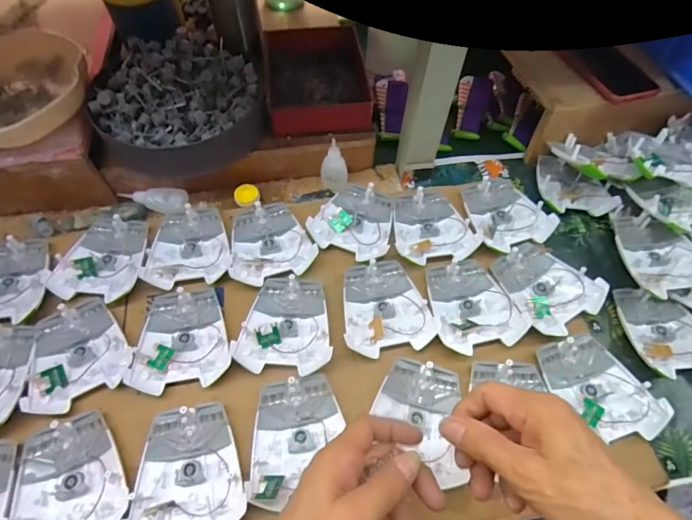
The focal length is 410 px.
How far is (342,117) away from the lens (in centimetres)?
53.0

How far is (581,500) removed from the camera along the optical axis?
0.228 m

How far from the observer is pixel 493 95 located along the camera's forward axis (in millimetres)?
662

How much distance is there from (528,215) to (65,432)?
560mm

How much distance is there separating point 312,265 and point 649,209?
1.315ft

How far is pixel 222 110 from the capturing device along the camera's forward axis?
1.703 ft

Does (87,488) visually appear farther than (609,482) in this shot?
Yes

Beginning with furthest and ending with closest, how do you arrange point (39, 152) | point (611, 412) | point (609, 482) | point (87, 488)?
point (39, 152)
point (611, 412)
point (87, 488)
point (609, 482)

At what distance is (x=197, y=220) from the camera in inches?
20.13

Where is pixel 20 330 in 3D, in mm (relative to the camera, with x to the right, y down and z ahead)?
(-346, 75, 434)

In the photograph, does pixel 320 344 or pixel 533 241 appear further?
pixel 533 241

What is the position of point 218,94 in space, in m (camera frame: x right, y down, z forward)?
(-0.169, -0.219, 0.542)

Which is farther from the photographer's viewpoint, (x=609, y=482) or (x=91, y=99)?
(x=91, y=99)

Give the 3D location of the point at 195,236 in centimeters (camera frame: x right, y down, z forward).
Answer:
(-18.7, -2.9, 50.9)

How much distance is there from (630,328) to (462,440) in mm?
291

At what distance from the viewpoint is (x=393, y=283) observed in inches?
18.75

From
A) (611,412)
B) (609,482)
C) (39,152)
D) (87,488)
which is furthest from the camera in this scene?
(39,152)

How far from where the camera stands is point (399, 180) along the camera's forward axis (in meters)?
0.570

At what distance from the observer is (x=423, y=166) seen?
0.552 metres

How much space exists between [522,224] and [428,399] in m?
0.257

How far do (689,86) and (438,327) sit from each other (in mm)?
464

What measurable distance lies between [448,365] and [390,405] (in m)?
0.074

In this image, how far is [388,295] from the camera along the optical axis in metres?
0.472
